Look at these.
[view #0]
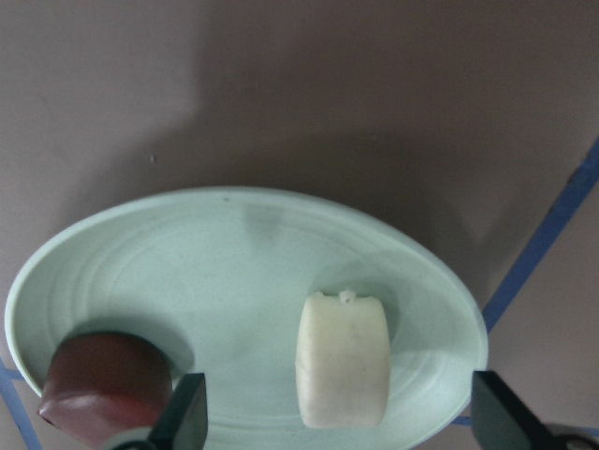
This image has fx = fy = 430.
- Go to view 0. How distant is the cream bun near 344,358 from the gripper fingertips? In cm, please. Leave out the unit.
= 0.9
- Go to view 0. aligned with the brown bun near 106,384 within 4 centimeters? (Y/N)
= N
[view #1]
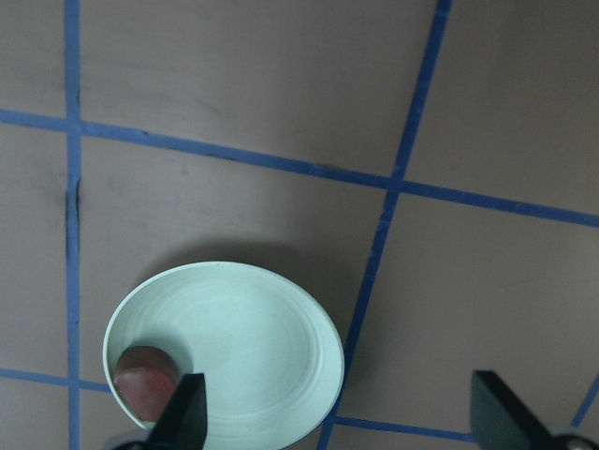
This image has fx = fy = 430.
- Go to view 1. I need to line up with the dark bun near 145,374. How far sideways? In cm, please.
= left by 13.8
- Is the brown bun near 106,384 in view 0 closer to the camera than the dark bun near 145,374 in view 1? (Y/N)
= Y
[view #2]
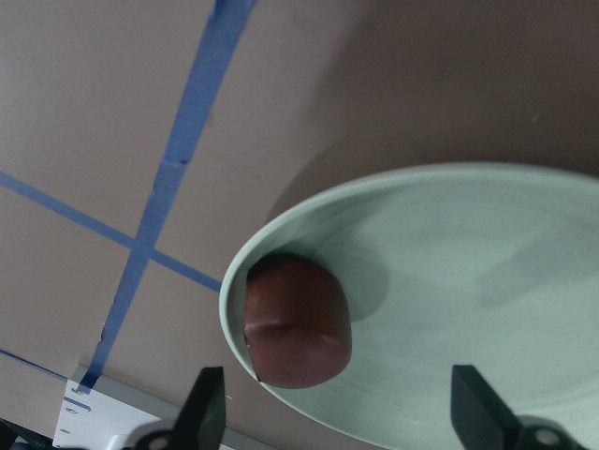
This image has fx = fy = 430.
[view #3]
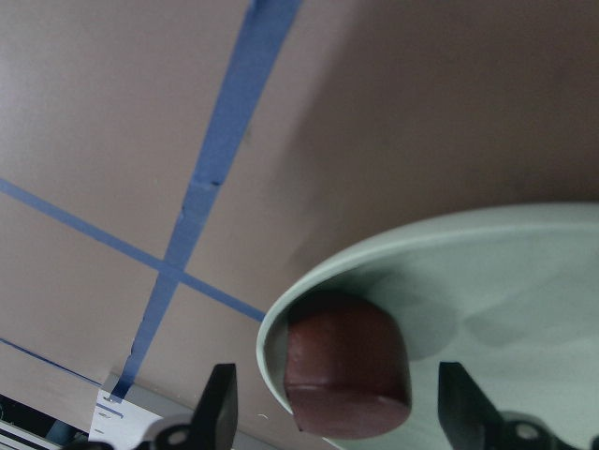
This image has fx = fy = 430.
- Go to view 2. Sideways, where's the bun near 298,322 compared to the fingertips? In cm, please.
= left by 1.4
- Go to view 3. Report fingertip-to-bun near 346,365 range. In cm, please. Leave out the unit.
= 3.5
